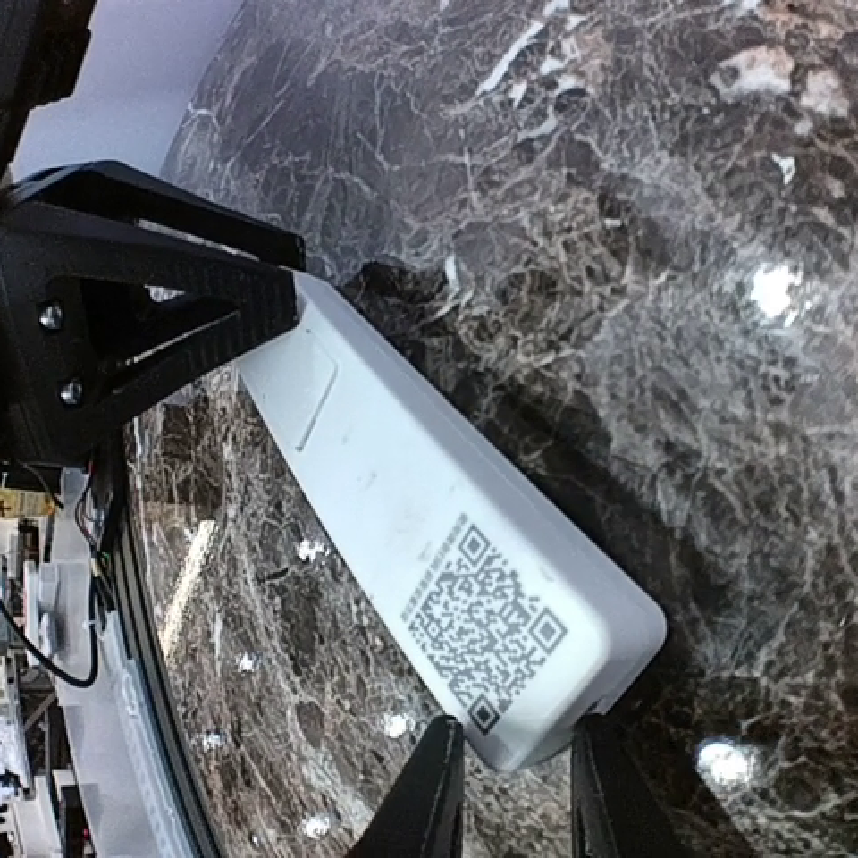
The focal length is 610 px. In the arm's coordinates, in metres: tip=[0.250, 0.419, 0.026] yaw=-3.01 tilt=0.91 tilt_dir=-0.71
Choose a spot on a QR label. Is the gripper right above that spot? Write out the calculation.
QR label: at (485, 633)
Going straight down, the gripper lands at: (519, 741)
Error right in the picture ≈ -0.001 m
Error up in the picture ≈ 0.019 m
Picture right, in the arm's axes = (cos(yaw), sin(yaw)) = (cos(-3.01), sin(-3.01)) = (-0.991, -0.131)
Picture up, in the arm's axes = (-sin(yaw), cos(yaw)) = (0.131, -0.991)
Move = error right * picture right + error up * picture up = -0.001 * (-0.991, -0.131) + 0.019 * (0.131, -0.991) = (0.003, -0.019) m
New position = tip + move = (0.250, 0.419) + (0.003, -0.019) = (0.253, 0.400) m
Length of the move = sqrt(0.003^2 + (-0.019)^2) = 0.019 m
Lined up (within 0.02 m)? 0.019 < 0.02, so yes
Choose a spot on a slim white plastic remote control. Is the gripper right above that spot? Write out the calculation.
Slim white plastic remote control: at (521, 624)
Going straight down, the gripper lands at: (519, 741)
Error right in the picture ≈ 0.006 m
Error up in the picture ≈ 0.021 m
Picture right, in the arm's axes = (cos(yaw), sin(yaw)) = (cos(-3.01), sin(-3.01)) = (-0.991, -0.131)
Picture up, in the arm's axes = (-sin(yaw), cos(yaw)) = (0.131, -0.991)
Move = error right * picture right + error up * picture up = 0.006 * (-0.991, -0.131) + 0.021 * (0.131, -0.991) = (-0.003, -0.022) m
New position = tip + move = (0.250, 0.419) + (-0.003, -0.022) = (0.247, 0.397) m
Length of the move = sqrt((-0.003)^2 + (-0.022)^2) = 0.022 m
Lined up (within 0.02 m)? 0.022 >= 0.02, so no
